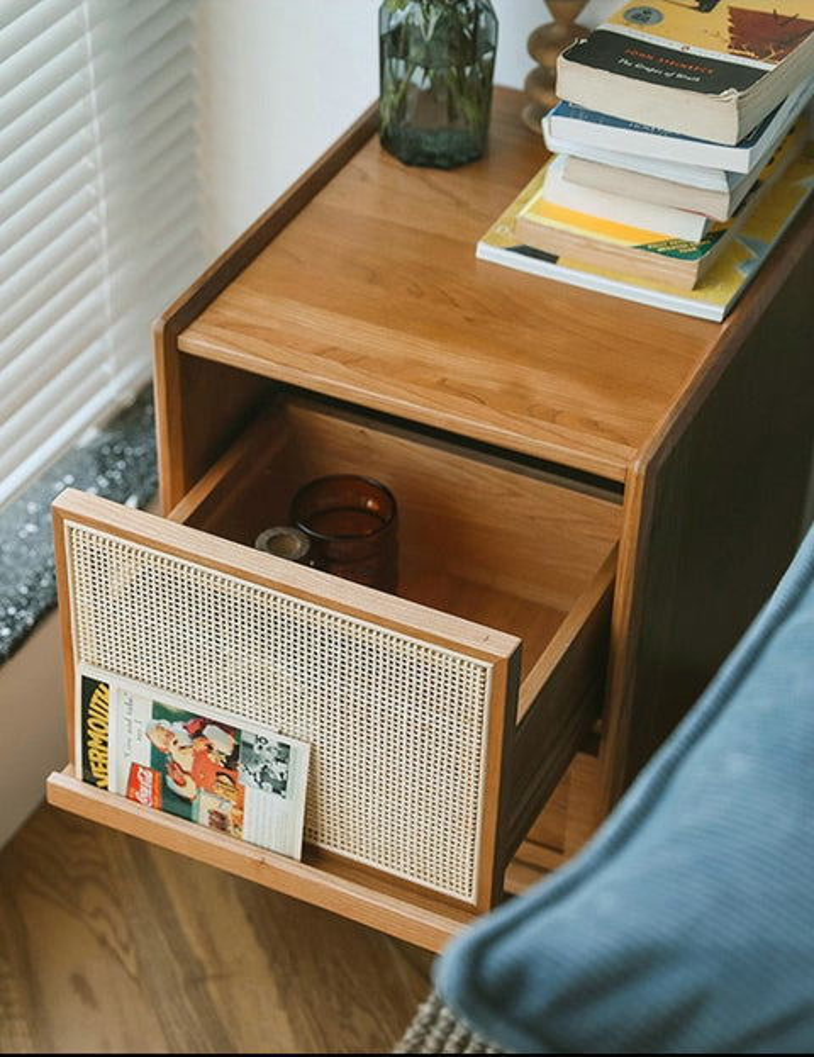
**Need the rattan drawer front panel seen at (307, 693)'s length. I need it in centimetres.**
Looks like 34 cm.

**Check whether the width of the amber glass tumbler is under 5 cm. Reply YES or NO.**
NO

**Quick check: how far is the amber glass tumbler seen at (350, 528) from the white book seen at (623, 206)? I need it in centimetres.**
About 32 cm.

**What is the distance between the camera and the white book seen at (623, 206)? I need it in centimetres.**
Roughly 186 cm.

